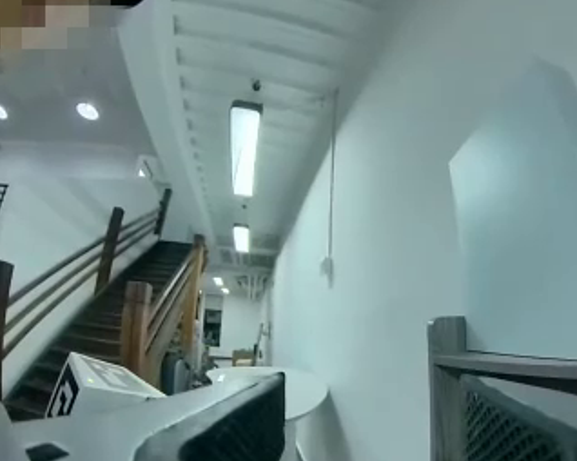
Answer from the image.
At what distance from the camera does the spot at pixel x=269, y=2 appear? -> 133.6 centimetres
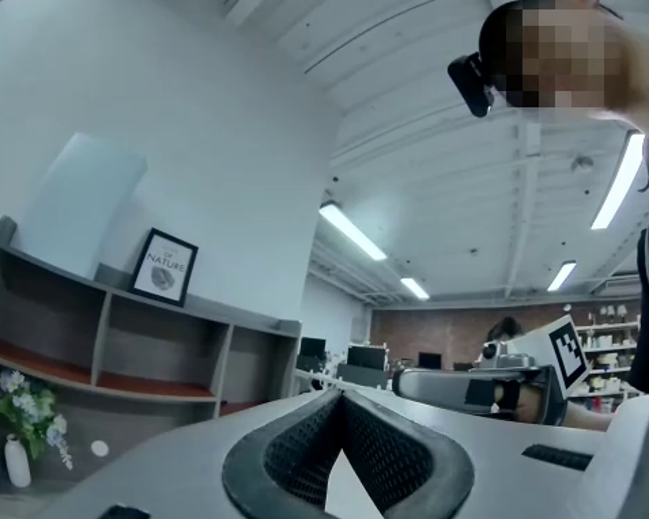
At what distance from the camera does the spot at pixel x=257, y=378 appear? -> 66.5 centimetres
